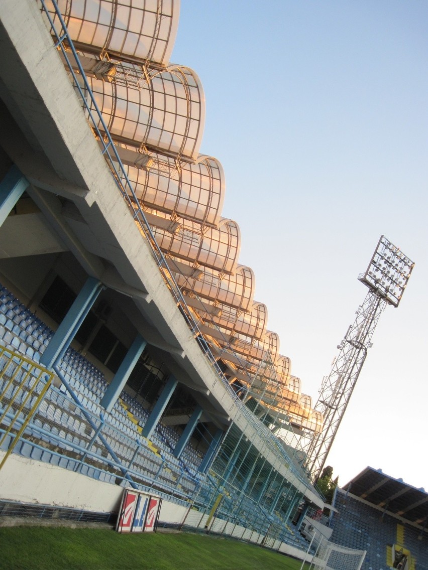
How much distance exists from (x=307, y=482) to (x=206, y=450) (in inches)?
397

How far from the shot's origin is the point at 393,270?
2223 inches

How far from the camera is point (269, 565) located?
76.0ft

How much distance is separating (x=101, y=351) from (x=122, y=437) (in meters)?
10.3

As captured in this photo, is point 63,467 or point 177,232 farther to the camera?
point 177,232

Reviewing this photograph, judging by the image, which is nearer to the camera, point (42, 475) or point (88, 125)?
point (42, 475)

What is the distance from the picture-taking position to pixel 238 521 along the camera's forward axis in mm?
26578

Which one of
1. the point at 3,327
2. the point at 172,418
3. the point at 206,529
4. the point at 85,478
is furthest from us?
the point at 172,418

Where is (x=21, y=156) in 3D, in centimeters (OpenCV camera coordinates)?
(-387, -259, 1248)

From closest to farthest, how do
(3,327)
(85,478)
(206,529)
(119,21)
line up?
(85,478), (3,327), (119,21), (206,529)

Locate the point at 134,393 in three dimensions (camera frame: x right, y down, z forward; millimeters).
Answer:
(-3872, 5322, 30406)

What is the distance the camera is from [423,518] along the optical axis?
2058 inches

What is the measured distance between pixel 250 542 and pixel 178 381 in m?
9.14

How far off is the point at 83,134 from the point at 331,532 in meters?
46.2

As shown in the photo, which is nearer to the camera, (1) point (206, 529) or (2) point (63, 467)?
(2) point (63, 467)

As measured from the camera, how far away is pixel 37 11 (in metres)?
8.98

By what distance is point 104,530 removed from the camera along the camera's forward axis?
38.4 feet

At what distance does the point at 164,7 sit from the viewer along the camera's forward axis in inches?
690

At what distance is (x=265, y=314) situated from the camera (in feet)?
141

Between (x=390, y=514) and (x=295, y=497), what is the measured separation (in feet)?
37.7

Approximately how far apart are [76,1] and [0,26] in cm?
928

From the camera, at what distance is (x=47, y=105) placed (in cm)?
1011

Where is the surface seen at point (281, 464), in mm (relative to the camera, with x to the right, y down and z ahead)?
(3936, 10540, 36469)
